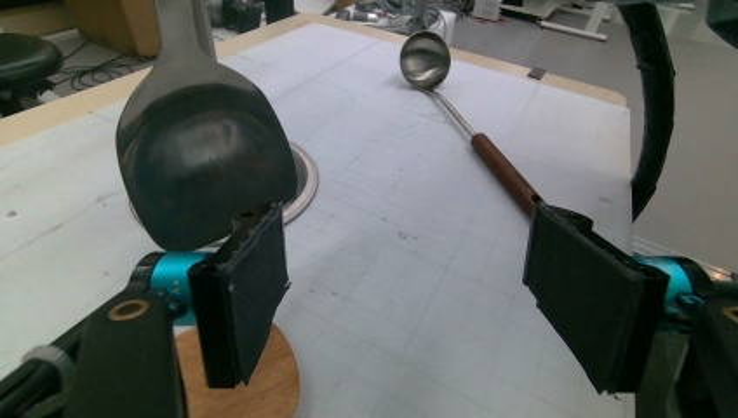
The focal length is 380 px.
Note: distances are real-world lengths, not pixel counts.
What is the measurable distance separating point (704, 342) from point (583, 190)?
0.33 metres

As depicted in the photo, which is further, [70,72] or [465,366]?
[70,72]

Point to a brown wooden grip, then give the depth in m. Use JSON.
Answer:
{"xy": [503, 171], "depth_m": 0.338}

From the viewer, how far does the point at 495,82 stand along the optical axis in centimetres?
51.8

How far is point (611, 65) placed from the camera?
2349 mm

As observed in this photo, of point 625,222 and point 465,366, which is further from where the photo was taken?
point 625,222

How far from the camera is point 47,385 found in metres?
0.06

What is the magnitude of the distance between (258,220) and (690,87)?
2911mm

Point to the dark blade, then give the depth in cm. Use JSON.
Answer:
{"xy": [204, 161], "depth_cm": 20.6}

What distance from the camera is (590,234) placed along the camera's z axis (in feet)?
0.28

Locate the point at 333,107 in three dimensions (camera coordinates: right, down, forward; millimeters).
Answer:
(-41, -114, 426)

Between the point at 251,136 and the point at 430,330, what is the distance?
157 millimetres

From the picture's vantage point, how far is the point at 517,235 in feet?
0.98

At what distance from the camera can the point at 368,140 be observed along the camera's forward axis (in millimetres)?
382

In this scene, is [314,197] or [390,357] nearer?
[390,357]

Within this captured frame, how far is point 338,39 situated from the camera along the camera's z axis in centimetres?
59.2

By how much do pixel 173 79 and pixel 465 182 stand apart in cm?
24.5

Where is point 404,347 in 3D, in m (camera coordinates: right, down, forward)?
(0.021, 0.081, 0.220)

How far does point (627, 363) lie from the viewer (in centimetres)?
7.0
